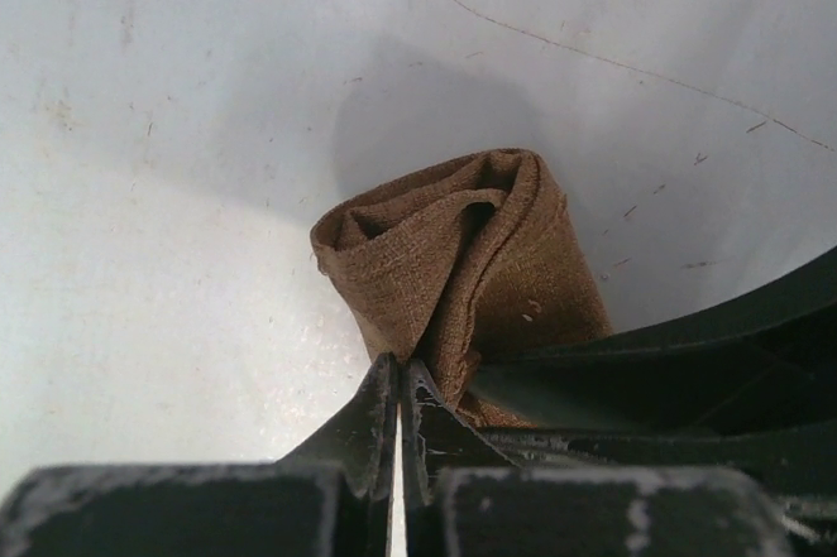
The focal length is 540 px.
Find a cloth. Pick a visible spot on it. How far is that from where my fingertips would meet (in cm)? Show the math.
Where the fingertips would meet: at (402, 370), depth ≈ 14.9 cm
Cloth: at (452, 259), depth ≈ 14.4 cm
Ahead = object depth - fingertip depth = 14.4 - 14.9 = -0.5 cm
Right of the fingertips ≈ 1.3 cm
Down from the fingertips ≈ -3.0 cm
Total distance = √(ahead² + right² + down²) = √((-0.5)² + 1.3² + (-3.0)²) = 3.3 cm
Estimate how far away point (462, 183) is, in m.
0.152
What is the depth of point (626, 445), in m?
0.131
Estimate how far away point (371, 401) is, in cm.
10.7
